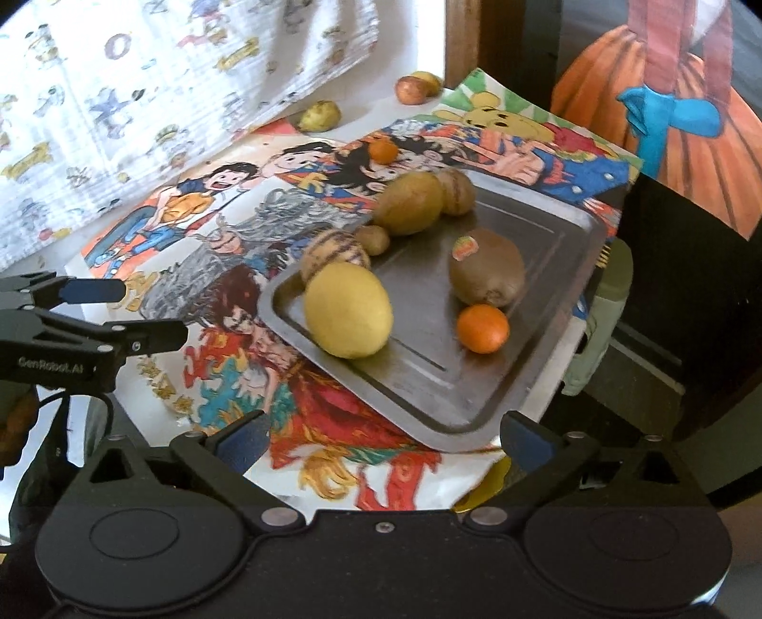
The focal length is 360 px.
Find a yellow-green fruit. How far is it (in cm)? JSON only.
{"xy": [347, 308], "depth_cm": 20.7}
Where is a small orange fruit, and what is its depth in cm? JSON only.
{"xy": [382, 151], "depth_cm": 40.4}
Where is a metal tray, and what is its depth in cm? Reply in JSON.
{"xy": [448, 396], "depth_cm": 21.7}
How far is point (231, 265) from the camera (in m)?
0.30
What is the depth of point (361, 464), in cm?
15.9
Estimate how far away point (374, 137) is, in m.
0.48
